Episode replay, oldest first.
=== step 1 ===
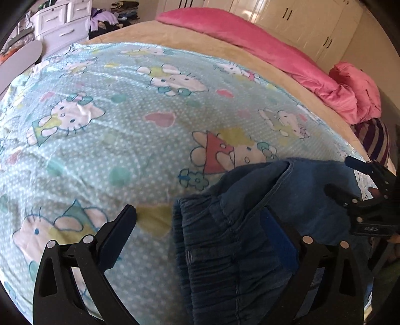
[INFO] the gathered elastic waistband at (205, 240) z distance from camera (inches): 4
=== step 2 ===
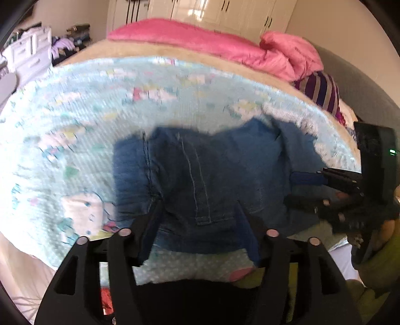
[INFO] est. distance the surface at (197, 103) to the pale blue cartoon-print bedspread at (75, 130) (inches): 10
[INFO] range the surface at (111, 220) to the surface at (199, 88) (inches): 14
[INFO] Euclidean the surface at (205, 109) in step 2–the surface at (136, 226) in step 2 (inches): 11
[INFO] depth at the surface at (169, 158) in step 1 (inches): 6
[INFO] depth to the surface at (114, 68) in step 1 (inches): 8
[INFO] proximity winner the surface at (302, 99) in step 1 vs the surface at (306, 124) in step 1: surface at (306, 124) in step 1
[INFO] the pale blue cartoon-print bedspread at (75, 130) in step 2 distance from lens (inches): 8
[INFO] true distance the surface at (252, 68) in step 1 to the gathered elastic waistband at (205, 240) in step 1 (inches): 19
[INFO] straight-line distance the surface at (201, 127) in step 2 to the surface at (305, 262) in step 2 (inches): 10
